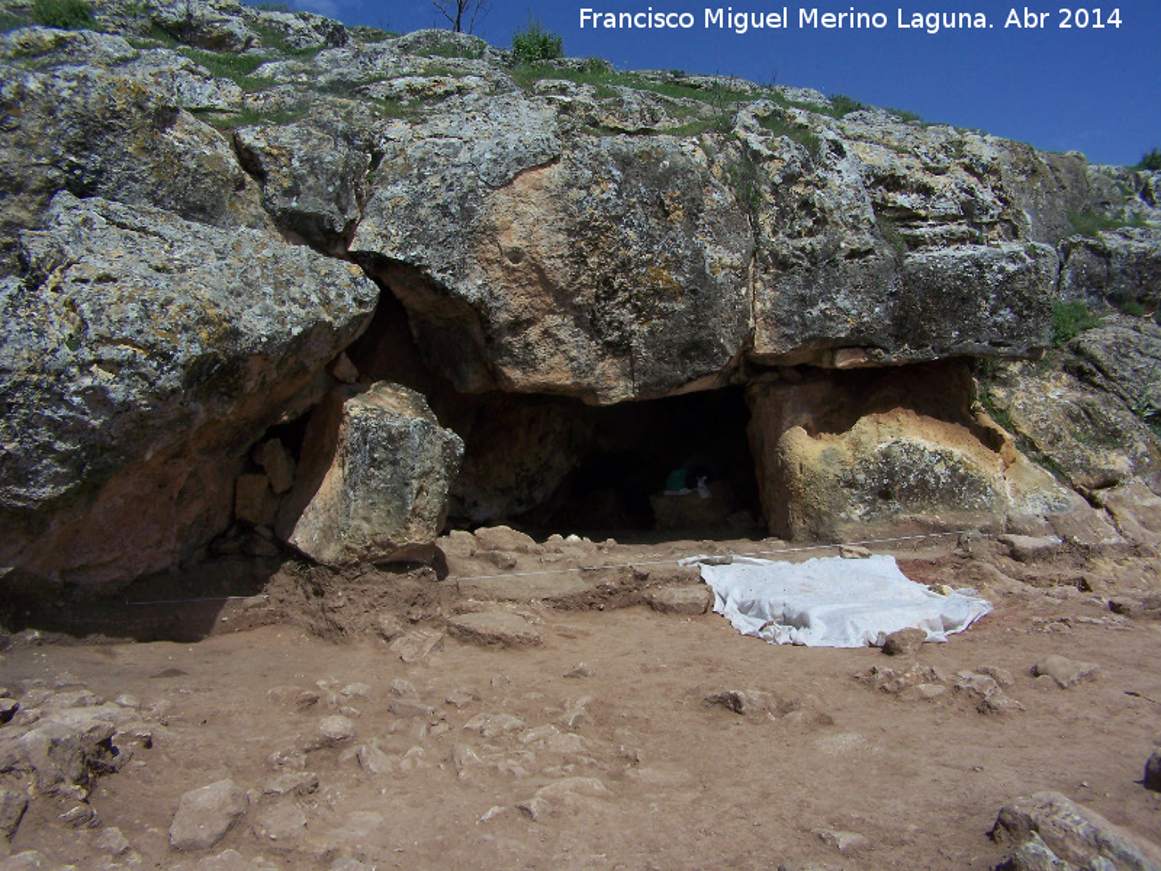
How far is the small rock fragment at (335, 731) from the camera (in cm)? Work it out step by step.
Edge pixels: (316, 729), (355, 729)
Physical size ≈ 14.1 cm
Size in the image = 355 − 316 = 39 px
Focal length ≈ 860 px
Distance from the camera = focal length × physical size / size in the image = 860 × 14.1 / 39 = 310.9 cm
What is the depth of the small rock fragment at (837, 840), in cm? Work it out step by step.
Edge pixels: (814, 832), (867, 839)
Physical size ≈ 15.5 cm
Size in the image = √((867 − 814)² + (839 − 832)²) = 53 px
Distance from the camera = focal length × physical size / size in the image = 860 × 15.5 / 53 = 251.5 cm
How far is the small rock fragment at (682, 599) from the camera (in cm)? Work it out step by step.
Edge pixels: (647, 603), (712, 598)
Physical size ≈ 36.8 cm
Size in the image = √((712 − 647)² + (603 − 598)²) = 65 px
Distance from the camera = focal length × physical size / size in the image = 860 × 36.8 / 65 = 486.9 cm
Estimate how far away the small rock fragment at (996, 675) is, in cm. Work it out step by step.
Edge pixels: (979, 665), (1013, 684)
Physical size ≈ 17.0 cm
Size in the image = √((1013 − 979)² + (684 − 665)²) = 39 px
Distance from the camera = focal length × physical size / size in the image = 860 × 17.0 / 39 = 374.9 cm
